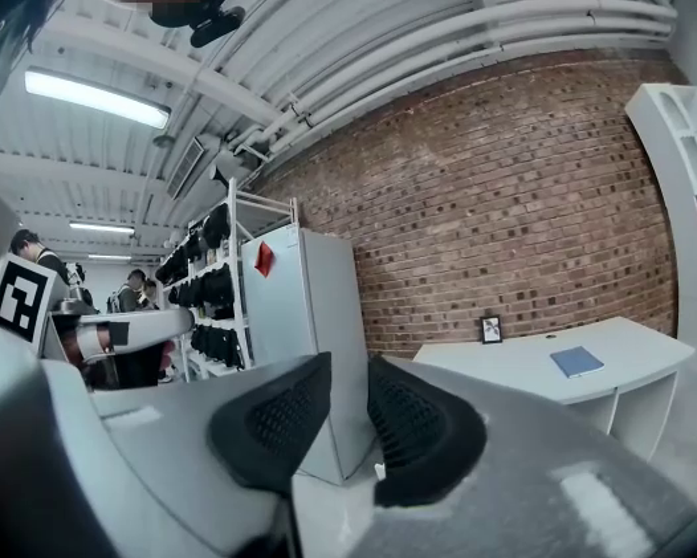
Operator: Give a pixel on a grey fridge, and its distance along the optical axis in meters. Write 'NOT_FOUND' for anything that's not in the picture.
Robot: (312, 322), 0.90 meters
